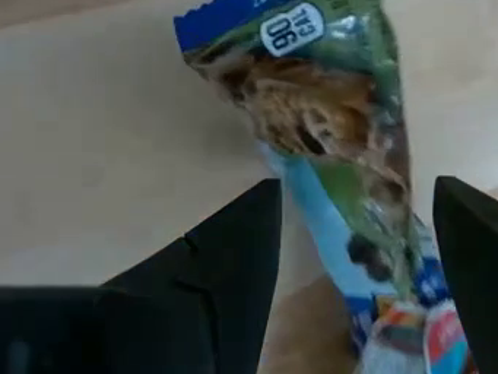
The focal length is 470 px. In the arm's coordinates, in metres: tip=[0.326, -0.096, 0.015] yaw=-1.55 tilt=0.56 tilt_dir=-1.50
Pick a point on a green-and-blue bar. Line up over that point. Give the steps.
Green-and-blue bar: pixel (338, 167)
Spot straight below the gripper: (362, 201)
Offset right in the image: about -0.006 m
Offset up in the image: about 0.009 m
Image right, in the arm's axes = (cos(yaw), sin(yaw)) = (cos(-1.55), sin(-1.55)) = (0.021, -1.000)
Image up, in the arm's axes = (-sin(yaw), cos(yaw)) = (1.000, 0.021)
Move = offset right * image right + offset up * image up = -0.006 * (0.021, -1.000) + 0.009 * (1.000, 0.021) = (0.009, 0.006) m
New position = tip + move = (0.326, -0.096) + (0.009, 0.006) = (0.335, -0.090) m
Length of the move = sqrt(0.009^2 + 0.006^2) = 0.011 m
Lined up before the move (within 0.02 m)? 0.011 < 0.02, so yes
